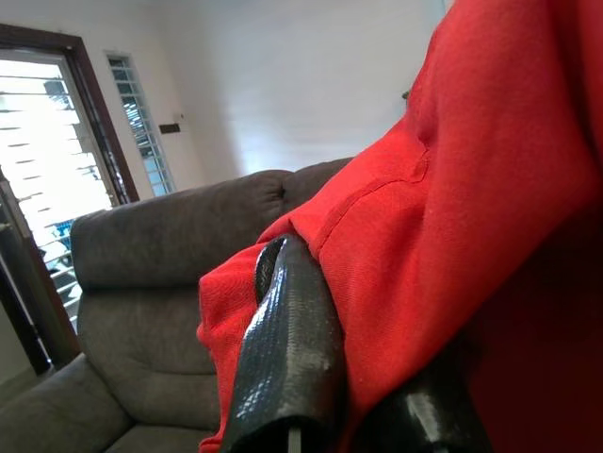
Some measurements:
Taking depth into account, what's the distance between the spot at pixel (317,294) and the spot at pixel (143,324)? A rough figure will do.
approximately 94 centimeters
Checking: how far is the spot at pixel (298,228) from my camera right now? A rough figure will do.
approximately 9 centimeters
I'd like to know which is nearer the camera: the spot at pixel (415,360) or the spot at pixel (158,378).
the spot at pixel (415,360)
Estimate the distance between the camera and the spot at pixel (143,324). A rough figure will do.
approximately 89 centimeters
Give me the depth of the spot at pixel (317,294). A rough figure will do.
approximately 6 centimeters
dist the spot at pixel (93,405) to the spot at pixel (158,378)? A rough figure will do.
approximately 18 centimeters
